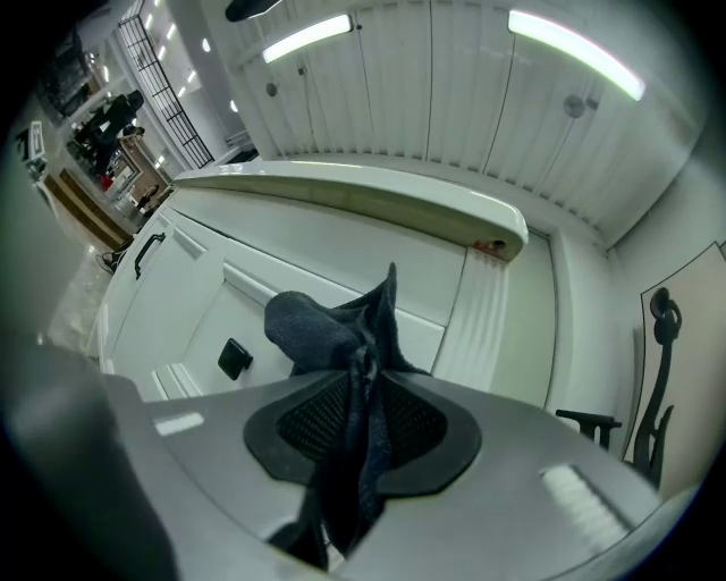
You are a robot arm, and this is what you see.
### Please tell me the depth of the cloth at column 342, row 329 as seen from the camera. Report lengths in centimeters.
11.1

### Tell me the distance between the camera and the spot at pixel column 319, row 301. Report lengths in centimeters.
14.5

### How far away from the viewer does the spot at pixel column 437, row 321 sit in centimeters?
13.3

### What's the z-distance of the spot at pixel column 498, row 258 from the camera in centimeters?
15.2

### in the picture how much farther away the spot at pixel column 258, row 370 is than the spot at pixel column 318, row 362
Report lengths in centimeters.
2.2

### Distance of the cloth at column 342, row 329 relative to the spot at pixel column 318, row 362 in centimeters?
2.8

